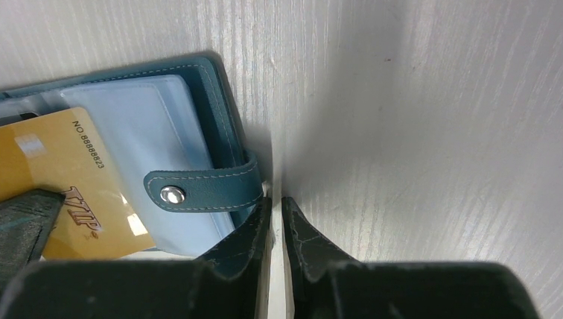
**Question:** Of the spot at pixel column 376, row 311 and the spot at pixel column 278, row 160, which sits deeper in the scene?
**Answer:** The spot at pixel column 278, row 160

